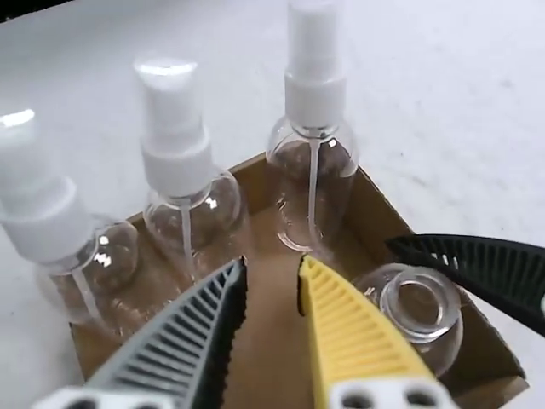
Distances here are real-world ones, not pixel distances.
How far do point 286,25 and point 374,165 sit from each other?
0.174 m

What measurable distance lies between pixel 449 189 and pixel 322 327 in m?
0.205

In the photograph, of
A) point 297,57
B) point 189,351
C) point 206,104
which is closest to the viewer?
point 189,351

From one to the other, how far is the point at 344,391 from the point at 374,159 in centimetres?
22.3

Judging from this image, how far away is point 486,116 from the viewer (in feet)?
0.987

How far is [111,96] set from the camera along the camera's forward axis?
0.308m

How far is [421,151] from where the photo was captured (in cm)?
28.3

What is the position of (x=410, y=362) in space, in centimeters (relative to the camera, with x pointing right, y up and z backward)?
(2.9, -3.3, -8.2)

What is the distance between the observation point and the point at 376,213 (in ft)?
0.686

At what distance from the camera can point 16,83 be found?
1.035 ft

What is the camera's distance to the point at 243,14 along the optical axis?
1.209ft

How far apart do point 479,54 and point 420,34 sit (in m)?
0.055

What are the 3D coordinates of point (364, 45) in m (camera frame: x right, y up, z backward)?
(0.081, 0.142, -0.345)

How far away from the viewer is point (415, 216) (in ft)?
0.833

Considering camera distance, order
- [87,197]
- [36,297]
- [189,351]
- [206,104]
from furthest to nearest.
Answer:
[206,104] > [87,197] > [36,297] > [189,351]

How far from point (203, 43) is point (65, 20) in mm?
135

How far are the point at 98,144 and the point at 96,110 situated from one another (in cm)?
3.5

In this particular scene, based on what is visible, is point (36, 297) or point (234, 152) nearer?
point (36, 297)

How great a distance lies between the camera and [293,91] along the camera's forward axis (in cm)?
14.3

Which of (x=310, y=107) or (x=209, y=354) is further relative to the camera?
(x=310, y=107)

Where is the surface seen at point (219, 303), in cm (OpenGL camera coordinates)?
(-1.5, -2.7, -10.6)

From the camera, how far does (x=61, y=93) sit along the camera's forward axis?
31.0 centimetres
